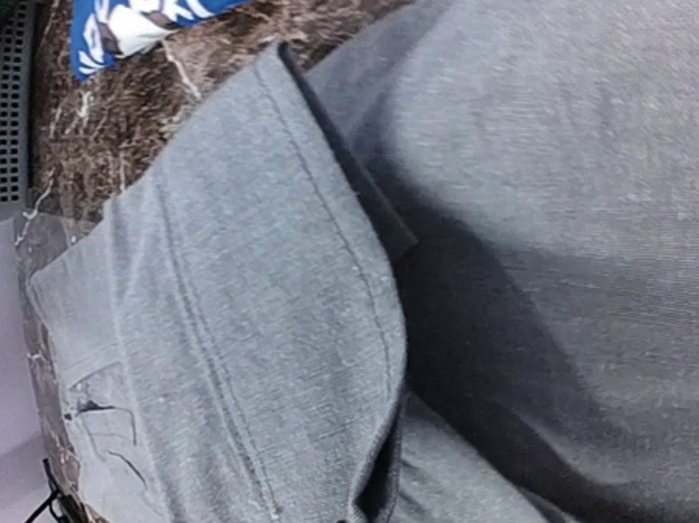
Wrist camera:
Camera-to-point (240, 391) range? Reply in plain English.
Around 0.116 m.
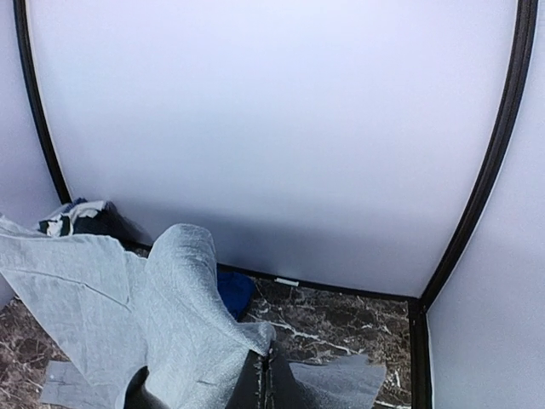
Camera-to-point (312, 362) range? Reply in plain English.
Around 0.561 m.
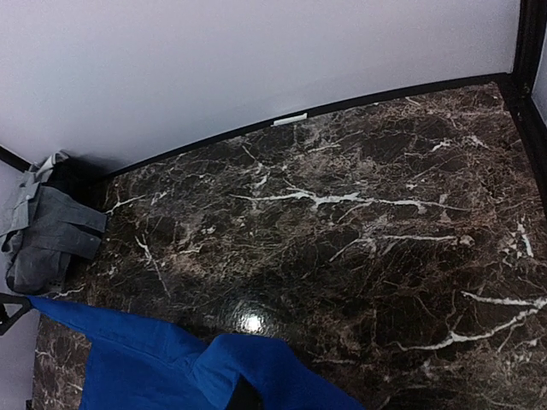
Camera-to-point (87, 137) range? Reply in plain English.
Around 0.581 m.
